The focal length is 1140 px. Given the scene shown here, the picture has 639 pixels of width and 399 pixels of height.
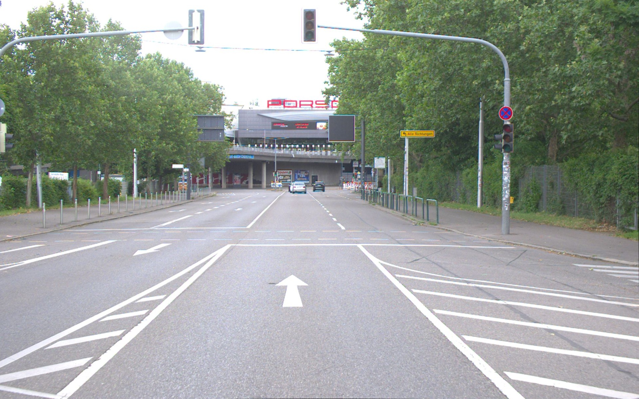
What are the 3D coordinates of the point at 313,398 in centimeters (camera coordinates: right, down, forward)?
(-3, 145, 822)

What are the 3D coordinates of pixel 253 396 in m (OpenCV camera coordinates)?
(-0.46, 1.44, 8.24)

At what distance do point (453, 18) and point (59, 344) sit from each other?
2871cm

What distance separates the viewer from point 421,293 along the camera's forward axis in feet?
52.4

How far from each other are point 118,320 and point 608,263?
13513 millimetres

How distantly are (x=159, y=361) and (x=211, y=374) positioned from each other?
90 cm

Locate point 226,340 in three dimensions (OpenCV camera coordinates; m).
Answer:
(-0.92, 1.44, 11.43)

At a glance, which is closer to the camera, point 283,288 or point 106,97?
point 283,288

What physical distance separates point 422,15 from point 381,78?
1240 inches

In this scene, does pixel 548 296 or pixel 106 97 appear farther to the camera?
pixel 106 97

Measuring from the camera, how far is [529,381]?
8872mm

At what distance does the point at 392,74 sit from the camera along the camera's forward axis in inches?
2883

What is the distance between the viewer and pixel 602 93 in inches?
1295

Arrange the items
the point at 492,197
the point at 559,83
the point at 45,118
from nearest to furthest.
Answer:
the point at 559,83
the point at 45,118
the point at 492,197

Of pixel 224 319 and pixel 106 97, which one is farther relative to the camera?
pixel 106 97

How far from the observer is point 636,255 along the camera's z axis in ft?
81.0

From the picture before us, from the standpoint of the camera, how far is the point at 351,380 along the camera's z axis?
8957 mm

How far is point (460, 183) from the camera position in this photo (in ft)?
242

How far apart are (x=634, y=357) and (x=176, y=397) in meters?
4.39

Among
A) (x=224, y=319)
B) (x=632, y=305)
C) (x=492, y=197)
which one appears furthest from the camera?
(x=492, y=197)

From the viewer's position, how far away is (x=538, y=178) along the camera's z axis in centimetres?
4948

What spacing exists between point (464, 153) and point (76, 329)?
2314 inches

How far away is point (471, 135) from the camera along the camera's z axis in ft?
212
